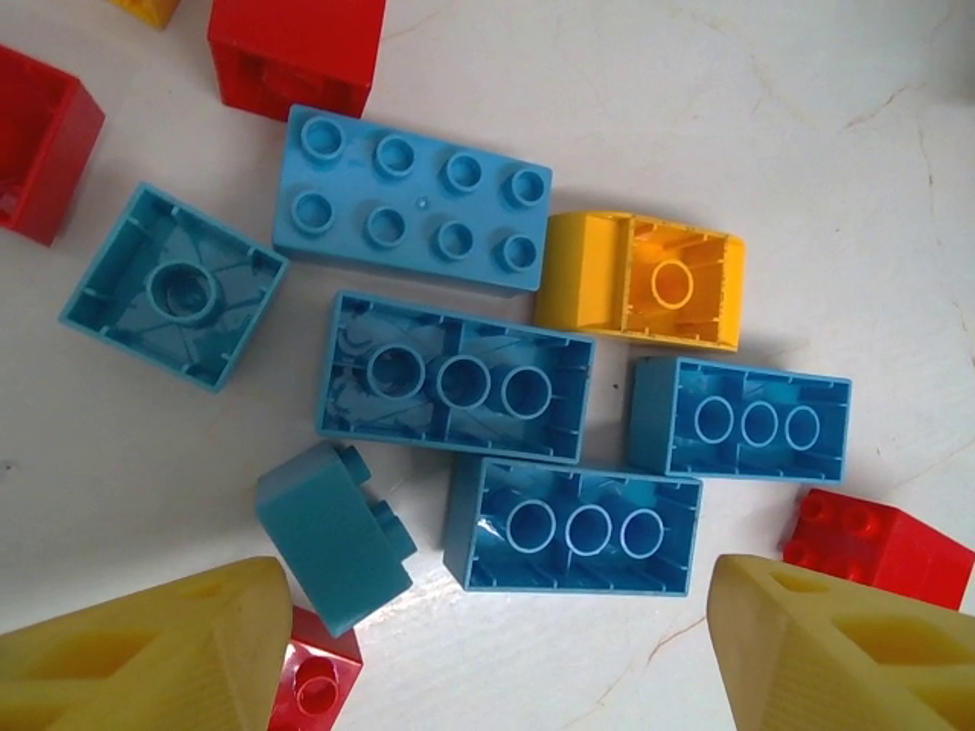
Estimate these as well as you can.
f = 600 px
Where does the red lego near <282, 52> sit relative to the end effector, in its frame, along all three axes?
4.3 centimetres to the left, 7.7 centimetres up, 6.3 centimetres forward.
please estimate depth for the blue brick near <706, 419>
Approximately 16.9 centimetres.
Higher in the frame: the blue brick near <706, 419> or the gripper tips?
The blue brick near <706, 419>.
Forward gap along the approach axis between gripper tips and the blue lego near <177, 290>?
Approximately 5.0 centimetres.
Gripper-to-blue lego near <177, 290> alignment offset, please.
6.7 centimetres to the left, 3.2 centimetres up.
